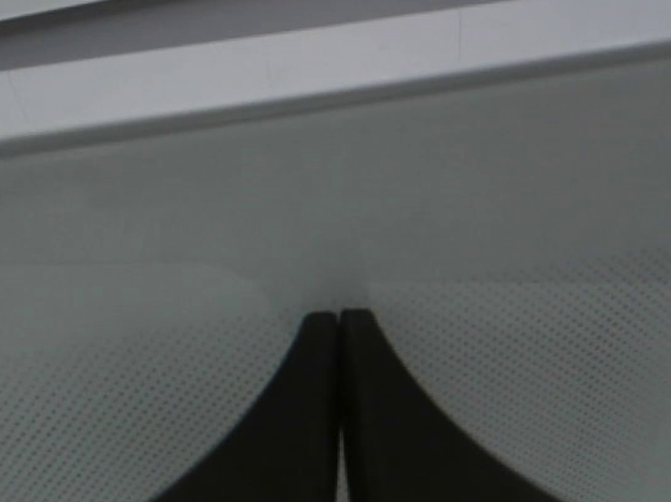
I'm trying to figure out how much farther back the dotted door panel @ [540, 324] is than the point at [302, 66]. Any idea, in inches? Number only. 1.2
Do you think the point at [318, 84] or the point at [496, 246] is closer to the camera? point at [318, 84]
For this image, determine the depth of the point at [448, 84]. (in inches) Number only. 3.9
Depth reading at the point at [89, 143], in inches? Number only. 3.8
